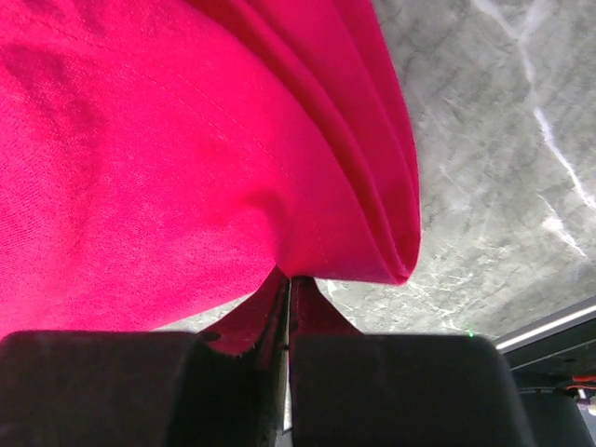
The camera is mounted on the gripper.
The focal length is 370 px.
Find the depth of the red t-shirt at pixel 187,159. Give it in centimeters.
10.7 cm

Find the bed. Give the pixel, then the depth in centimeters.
not in this picture

